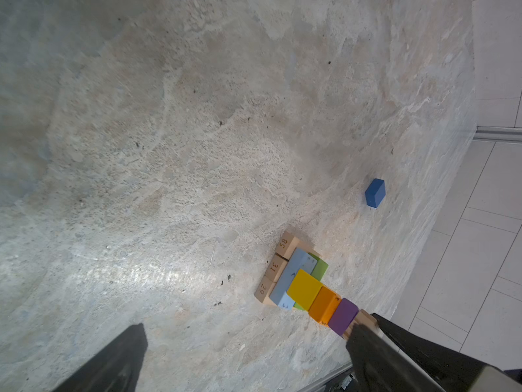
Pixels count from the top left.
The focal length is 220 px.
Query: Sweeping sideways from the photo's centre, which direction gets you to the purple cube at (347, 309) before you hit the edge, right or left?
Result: Right.
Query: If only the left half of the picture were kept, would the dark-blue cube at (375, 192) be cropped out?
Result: Yes.
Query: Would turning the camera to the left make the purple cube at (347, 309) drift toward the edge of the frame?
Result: Yes.
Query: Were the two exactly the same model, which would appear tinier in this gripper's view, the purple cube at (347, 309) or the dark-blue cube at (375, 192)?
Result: The dark-blue cube.
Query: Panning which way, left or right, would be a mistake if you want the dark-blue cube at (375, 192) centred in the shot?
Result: Left.
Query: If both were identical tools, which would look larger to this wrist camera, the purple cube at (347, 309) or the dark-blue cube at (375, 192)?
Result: The purple cube.
